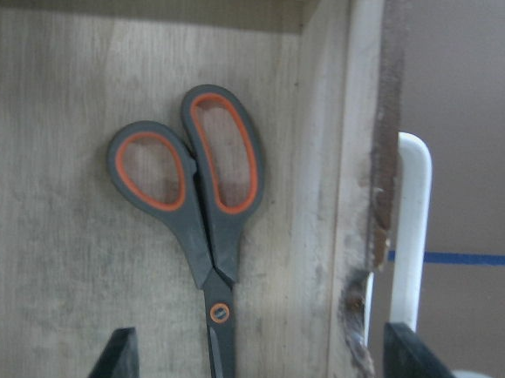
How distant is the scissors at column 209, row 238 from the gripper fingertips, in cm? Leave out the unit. 6.4
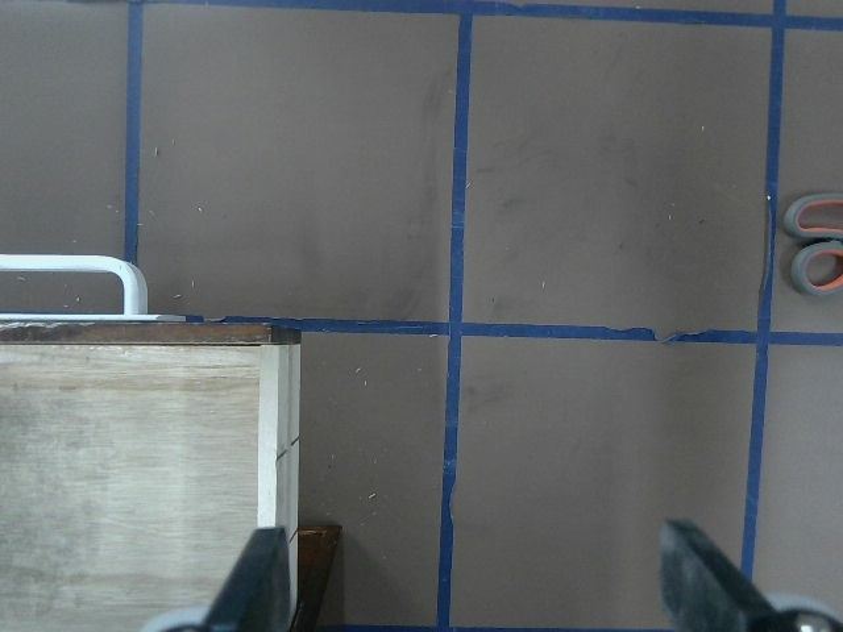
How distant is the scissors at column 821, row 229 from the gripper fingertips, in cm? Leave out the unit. 43.5
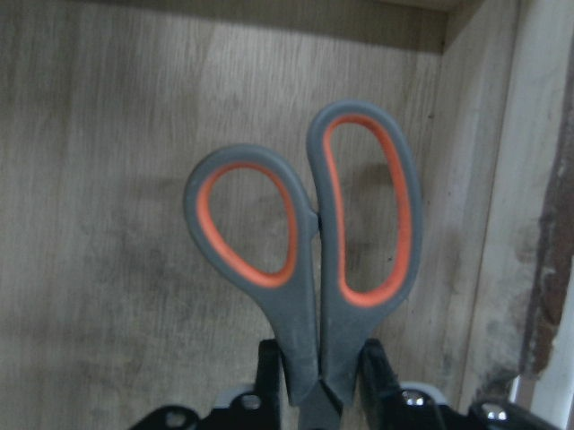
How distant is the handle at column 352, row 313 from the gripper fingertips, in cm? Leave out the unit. 3.3
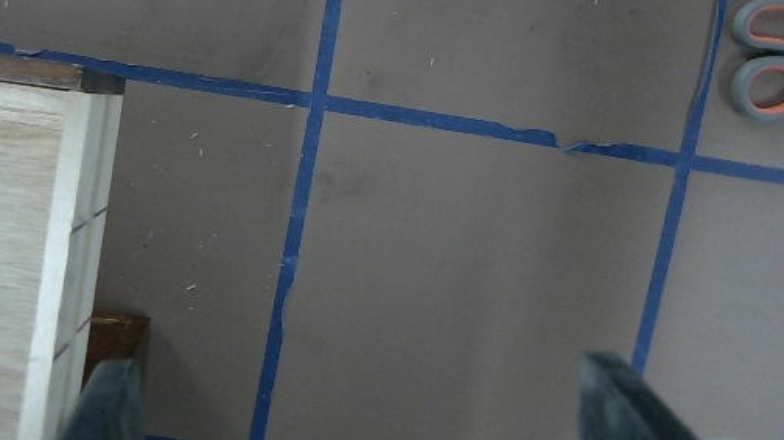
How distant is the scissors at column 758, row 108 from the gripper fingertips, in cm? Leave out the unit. 41.0
